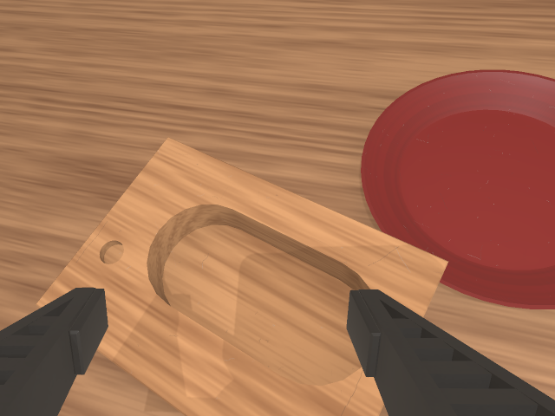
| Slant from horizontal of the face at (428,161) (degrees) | 0 |
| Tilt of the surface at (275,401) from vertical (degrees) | 90 |
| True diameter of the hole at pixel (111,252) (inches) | 0.4 |
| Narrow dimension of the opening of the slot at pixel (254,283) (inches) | 1.8 |
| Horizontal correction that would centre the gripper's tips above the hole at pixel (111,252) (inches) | 2.7 |
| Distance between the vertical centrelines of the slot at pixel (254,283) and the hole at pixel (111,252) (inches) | 2.4 |
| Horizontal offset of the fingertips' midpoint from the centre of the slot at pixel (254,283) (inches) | 0.9 |
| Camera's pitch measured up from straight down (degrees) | 28 |
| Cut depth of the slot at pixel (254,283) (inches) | 0.8 |
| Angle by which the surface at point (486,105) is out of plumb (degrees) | 66 |
